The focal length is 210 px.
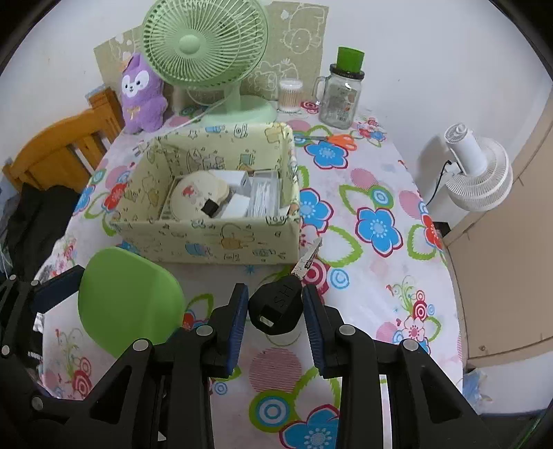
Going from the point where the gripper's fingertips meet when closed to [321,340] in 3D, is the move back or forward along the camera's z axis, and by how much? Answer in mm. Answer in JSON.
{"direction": "back", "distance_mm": 55}

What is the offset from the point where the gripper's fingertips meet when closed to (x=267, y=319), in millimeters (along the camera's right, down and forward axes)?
(-6, 12, -12)

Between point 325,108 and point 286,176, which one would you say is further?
point 325,108

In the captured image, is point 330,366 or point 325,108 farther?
point 325,108

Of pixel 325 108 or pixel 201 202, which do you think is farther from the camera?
pixel 325 108

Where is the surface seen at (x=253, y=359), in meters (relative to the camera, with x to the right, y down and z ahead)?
(-0.024, 0.137, 0.209)

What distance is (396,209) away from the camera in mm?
315

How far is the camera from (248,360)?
0.208 metres

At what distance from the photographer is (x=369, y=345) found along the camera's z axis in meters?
0.066

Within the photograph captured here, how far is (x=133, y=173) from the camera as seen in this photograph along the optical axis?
211mm

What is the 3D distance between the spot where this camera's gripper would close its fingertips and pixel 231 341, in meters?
0.057

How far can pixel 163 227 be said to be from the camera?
7.02 inches

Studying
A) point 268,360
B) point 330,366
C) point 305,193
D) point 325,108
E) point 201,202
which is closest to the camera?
point 330,366

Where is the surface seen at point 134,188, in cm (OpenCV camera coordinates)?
(-16.8, -5.7, 20.9)

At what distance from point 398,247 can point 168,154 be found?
14.60 inches

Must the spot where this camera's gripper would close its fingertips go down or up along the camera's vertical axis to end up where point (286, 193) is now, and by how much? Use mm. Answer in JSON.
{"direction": "up", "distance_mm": 82}

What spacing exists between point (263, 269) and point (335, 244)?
0.333 ft

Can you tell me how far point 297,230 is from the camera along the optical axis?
19.2 cm

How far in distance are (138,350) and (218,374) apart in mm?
33

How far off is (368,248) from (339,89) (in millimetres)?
316

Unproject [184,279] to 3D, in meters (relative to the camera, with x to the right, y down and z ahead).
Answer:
(-0.116, 0.055, 0.253)

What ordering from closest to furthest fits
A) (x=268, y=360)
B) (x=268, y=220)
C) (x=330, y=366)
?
(x=330, y=366) → (x=268, y=220) → (x=268, y=360)

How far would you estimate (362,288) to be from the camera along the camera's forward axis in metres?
0.250

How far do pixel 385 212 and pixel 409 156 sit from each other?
0.541 m

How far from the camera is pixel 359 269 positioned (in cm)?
26.3

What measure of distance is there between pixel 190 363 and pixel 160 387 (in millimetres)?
26

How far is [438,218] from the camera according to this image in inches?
42.19
